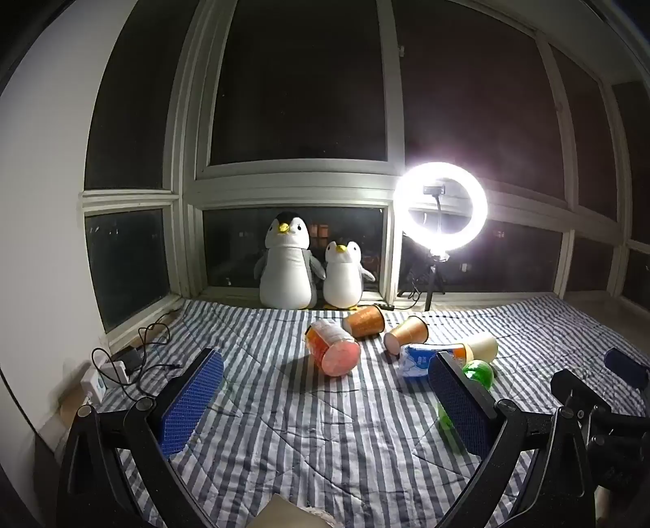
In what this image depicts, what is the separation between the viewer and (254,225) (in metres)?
0.83

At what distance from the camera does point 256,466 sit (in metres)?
0.25

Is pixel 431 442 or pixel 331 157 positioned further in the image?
pixel 331 157

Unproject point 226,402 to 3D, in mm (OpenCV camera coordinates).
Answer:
(-169, 210, 358)

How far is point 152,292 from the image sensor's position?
0.69 metres

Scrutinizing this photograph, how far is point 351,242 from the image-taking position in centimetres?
73.5

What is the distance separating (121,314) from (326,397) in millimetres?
620

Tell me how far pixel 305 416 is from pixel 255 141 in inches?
31.01

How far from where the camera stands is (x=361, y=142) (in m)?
0.71

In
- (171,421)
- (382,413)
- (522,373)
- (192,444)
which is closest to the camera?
(171,421)

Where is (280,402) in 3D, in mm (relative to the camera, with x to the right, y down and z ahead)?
(-76, 208, 373)

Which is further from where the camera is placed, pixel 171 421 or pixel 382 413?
pixel 382 413

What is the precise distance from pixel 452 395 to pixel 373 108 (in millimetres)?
847

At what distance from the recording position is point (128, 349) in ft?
1.31

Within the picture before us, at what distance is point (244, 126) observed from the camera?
70.3cm

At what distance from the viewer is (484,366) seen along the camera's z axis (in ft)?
1.14

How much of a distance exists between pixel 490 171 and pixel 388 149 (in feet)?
1.37

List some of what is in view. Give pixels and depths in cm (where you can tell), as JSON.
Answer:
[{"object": "glaring ring light", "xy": [440, 206]}, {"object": "striped quilt", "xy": [284, 406], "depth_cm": 36.5}, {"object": "pink-orange cup", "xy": [332, 346], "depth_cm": 42.4}, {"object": "green cup", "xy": [478, 373], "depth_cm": 34.1}, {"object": "blue-and-white cup", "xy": [422, 359], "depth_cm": 41.4}, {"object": "cream cup", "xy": [483, 347], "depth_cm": 41.4}]
